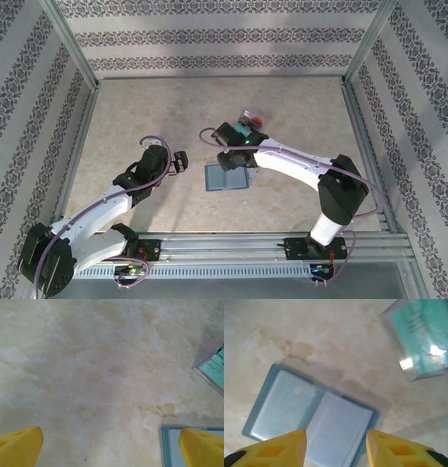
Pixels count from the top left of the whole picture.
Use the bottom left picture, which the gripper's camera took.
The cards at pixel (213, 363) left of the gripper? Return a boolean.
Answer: False
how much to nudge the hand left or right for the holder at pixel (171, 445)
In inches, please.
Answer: 4 inches right.
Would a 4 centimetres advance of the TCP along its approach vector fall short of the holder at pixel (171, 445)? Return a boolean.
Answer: True
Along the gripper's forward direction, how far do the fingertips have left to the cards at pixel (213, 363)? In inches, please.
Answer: 8 inches.
